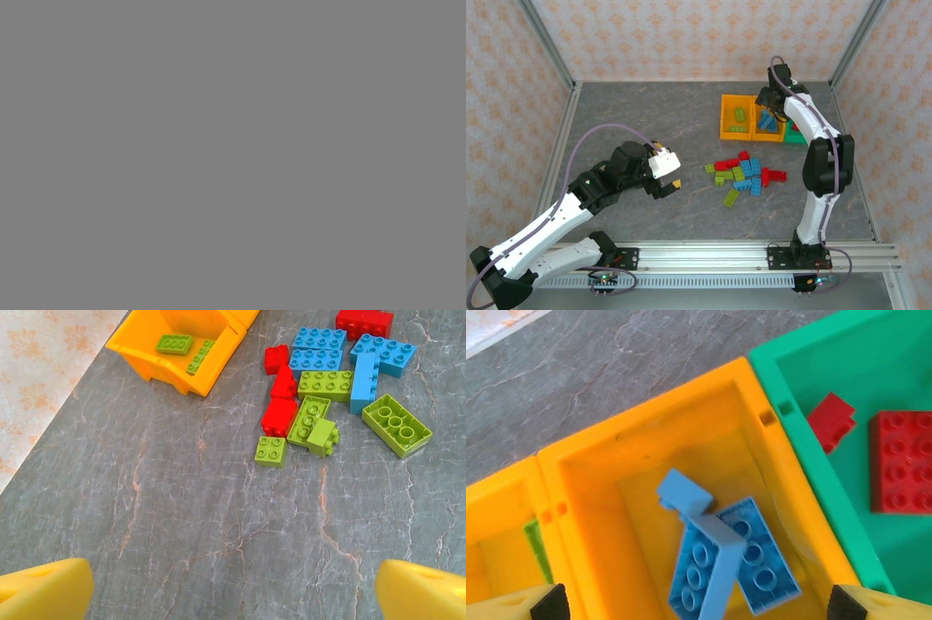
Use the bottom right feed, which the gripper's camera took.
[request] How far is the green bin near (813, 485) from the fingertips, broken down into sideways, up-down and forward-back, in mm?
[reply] I can touch the green bin near (813, 485) with my fingertips by moving 53 millimeters to the right, 6 millimeters up and 62 millimeters forward.
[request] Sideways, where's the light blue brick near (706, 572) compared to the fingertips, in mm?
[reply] The left/right gap between the gripper fingers and the light blue brick near (706, 572) measures 5 millimeters to the right.
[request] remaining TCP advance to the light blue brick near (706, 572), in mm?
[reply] Depth-wise, along the approach, the light blue brick near (706, 572) lies in front of the fingers by 73 millimeters.
